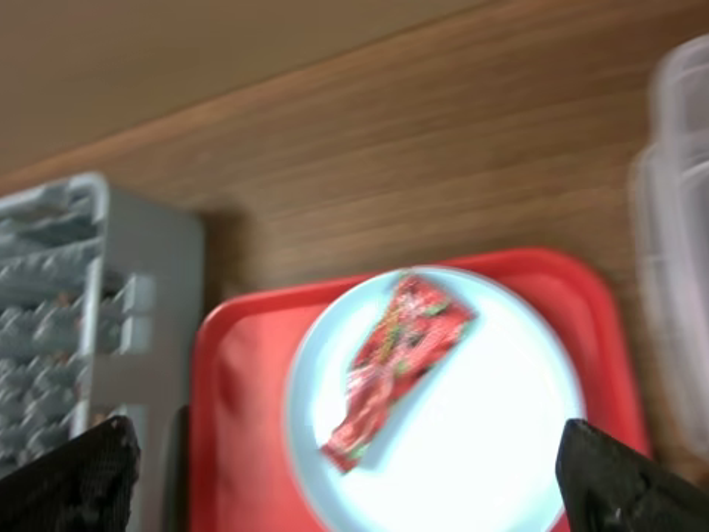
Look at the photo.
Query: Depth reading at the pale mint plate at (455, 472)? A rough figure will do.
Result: 30 cm
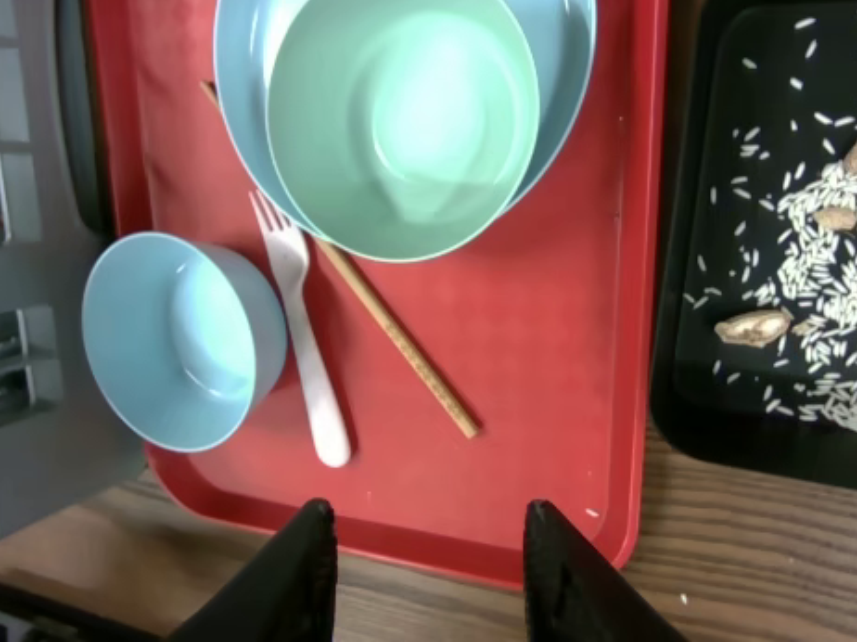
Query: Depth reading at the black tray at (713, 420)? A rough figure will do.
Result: 26 cm
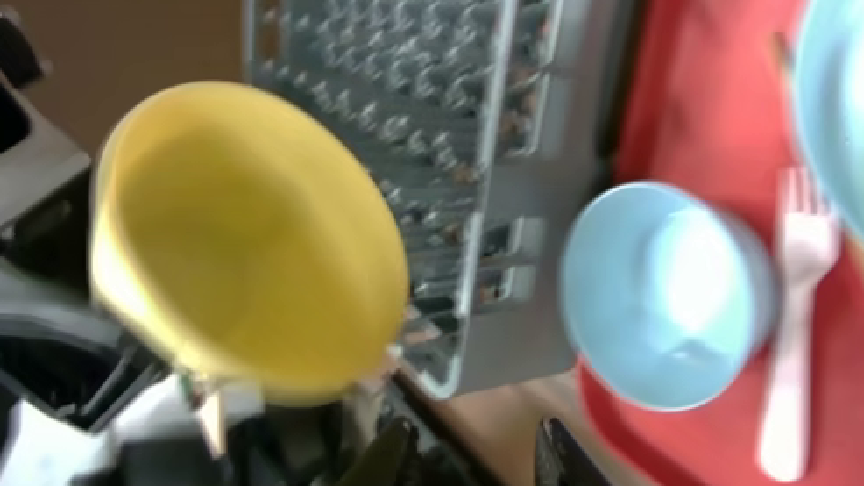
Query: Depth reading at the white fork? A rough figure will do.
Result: 27 cm
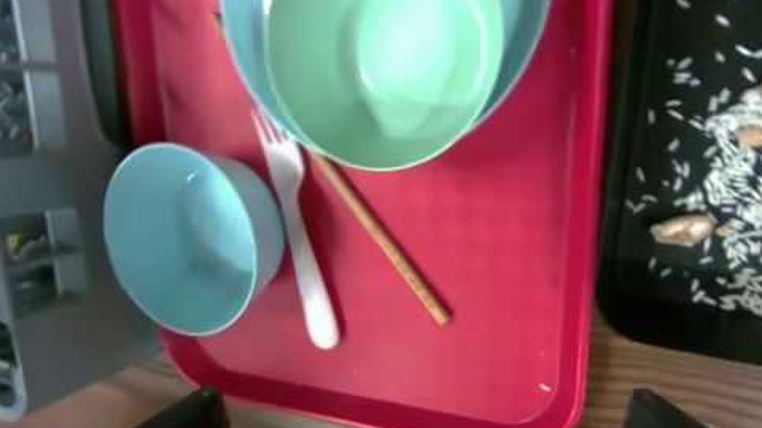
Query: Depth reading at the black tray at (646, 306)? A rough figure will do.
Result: 26 cm
